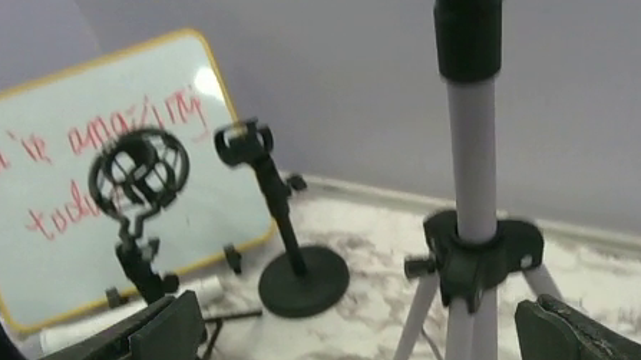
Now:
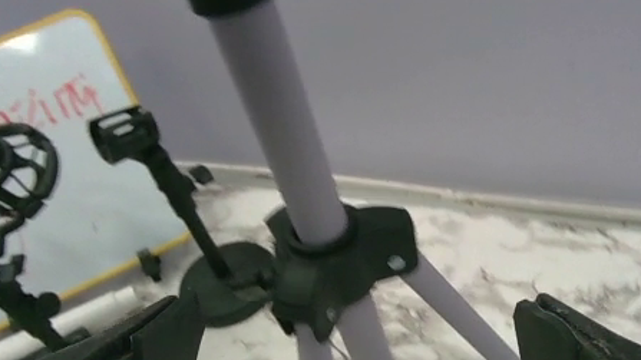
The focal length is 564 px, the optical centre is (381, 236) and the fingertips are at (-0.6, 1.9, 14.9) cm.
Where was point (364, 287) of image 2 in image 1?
[500, 277]
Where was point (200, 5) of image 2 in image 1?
[448, 76]
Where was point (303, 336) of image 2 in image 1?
[456, 311]
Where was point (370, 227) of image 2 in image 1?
[511, 233]
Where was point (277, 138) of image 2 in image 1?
[471, 164]
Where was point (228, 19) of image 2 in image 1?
[463, 86]
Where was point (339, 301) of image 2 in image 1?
[483, 286]
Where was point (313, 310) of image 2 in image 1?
[473, 289]
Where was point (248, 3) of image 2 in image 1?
[479, 78]
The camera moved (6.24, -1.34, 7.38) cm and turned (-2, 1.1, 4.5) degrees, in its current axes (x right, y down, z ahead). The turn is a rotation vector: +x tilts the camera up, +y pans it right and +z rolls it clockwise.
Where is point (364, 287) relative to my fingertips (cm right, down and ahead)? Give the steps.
Same point in image 1: (500, 277)
Lens distortion: small
Corrected for the turn = (500, 277) rotated by (2, -1.1, -4.5) degrees = (491, 248)
Disparity in x = 491 - 364 = 127 px
Pixels from centre = 491 - 381 = 110 px
Depth = (focal length * move right - pixels from centre * move ahead) / disparity = (564 * 6.24 - 110 * 7.38) / 127 = (3519.36 - 811.8) / 127 = 2707.56 / 127 = 21.3 cm
Right of the camera = (x - centre x) * depth / focal length = (364 - 381) * 21.3 / 564 = -0.6 cm
Down from the camera = (y - centre y) * depth / focal length = (287 - 236) * 21.3 / 564 = 1.9 cm
From the fingertips = (right, down, depth) - fingertips = (-0.6, 1.9, 21.3) - (-0.6, 1.9, 14.9) = (0.0, 0.0, 6.4) cm
If I closed now, would that point be between the fingertips? no
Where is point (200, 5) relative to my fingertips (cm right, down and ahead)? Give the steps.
Same point in image 1: (448, 76)
Lens distortion: small
Corrected for the turn = (448, 76) rotated by (2, -1.1, -4.5) degrees = (424, 50)
Disparity in x = 424 - 200 = 224 px
Pixels from centre = 424 - 381 = 43 px
Depth = (focal length * move right - pixels from centre * move ahead) / disparity = (564 * 6.24 - 43 * 7.38) / 224 = (3519.36 - 317.34) / 224 = 3202.02 / 224 = 14.3 cm
Right of the camera = (x - centre x) * depth / focal length = (200 - 381) * 14.3 / 564 = -4.6 cm
Down from the camera = (y - centre y) * depth / focal length = (5 - 236) * 14.3 / 564 = -5.9 cm
From the fingertips = (right, down, depth) - fingertips = (-4.6, -5.9, 14.3) - (-0.6, 1.9, 14.9) = (-4.0, -7.8, -0.6) cm
If I closed now, would that point be between the fingertips? no
